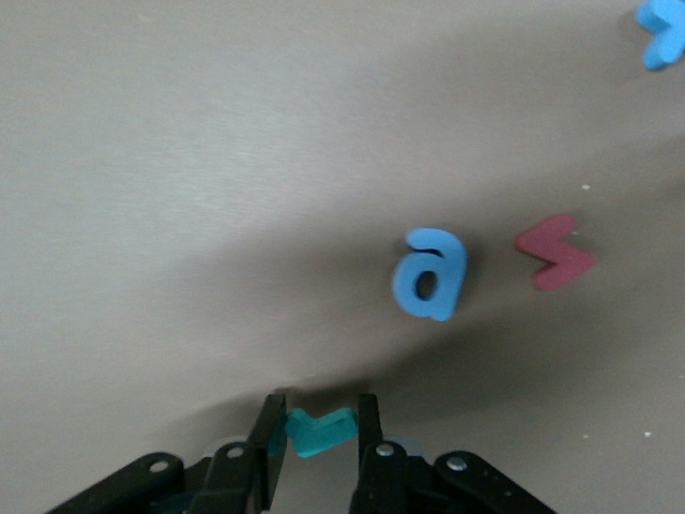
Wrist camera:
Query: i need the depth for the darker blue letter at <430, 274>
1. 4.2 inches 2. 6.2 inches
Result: 2
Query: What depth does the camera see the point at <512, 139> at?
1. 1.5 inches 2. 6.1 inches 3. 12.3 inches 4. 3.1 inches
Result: 2
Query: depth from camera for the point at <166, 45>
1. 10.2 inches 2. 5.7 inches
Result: 2
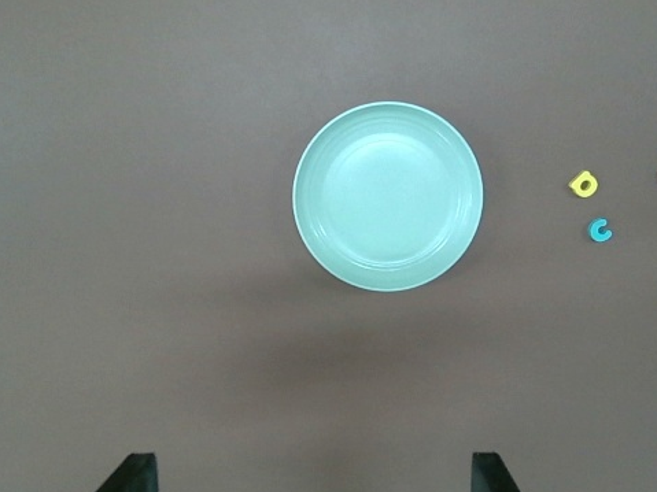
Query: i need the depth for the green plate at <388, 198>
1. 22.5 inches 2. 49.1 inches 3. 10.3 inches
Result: 1
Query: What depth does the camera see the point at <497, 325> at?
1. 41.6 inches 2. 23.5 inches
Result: 2
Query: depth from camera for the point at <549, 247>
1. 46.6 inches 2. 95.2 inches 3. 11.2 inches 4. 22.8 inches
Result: 4
